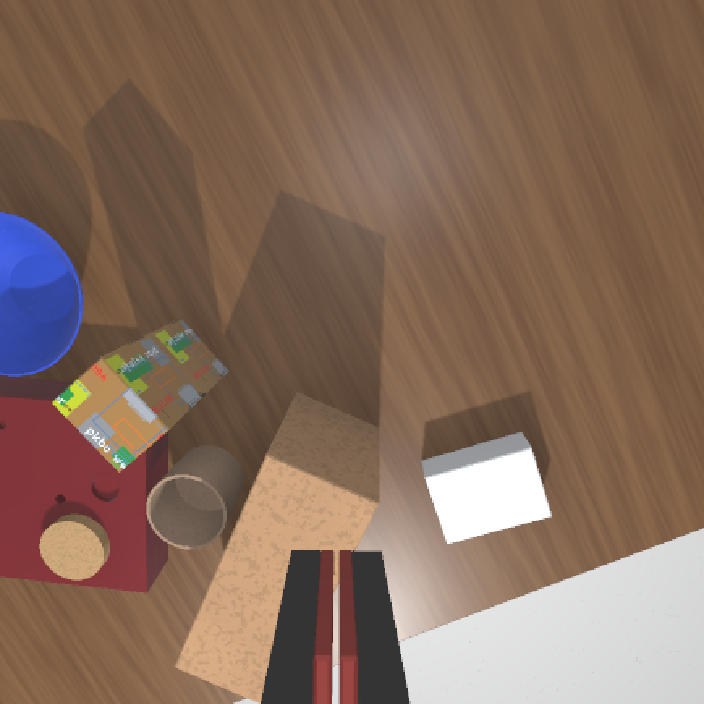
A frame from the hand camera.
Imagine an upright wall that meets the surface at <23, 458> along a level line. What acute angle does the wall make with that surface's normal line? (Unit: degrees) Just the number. 0
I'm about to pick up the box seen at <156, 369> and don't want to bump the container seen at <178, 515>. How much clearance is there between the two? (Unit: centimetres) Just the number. 3.0
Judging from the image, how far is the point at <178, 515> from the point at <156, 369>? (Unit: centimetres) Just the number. 13.1
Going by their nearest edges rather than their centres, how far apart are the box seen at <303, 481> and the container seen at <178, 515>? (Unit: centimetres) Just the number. 0.7
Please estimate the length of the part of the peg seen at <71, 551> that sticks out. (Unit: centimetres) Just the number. 0.9
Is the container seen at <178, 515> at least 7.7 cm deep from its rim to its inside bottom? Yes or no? No
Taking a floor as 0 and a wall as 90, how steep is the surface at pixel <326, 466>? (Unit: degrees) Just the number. 90
